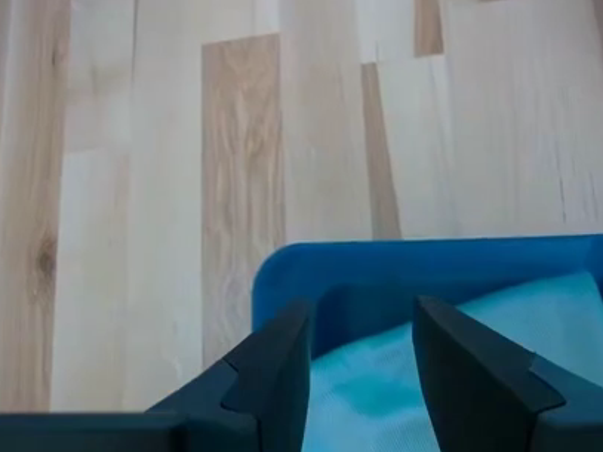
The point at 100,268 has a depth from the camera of 27 cm.
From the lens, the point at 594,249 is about 18 cm away.
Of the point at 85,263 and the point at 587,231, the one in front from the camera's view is the point at 587,231.
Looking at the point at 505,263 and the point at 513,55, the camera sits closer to the point at 505,263.
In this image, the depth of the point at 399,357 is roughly 20 cm.
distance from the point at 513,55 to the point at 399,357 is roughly 16 cm
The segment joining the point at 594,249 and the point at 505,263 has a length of 3 cm.
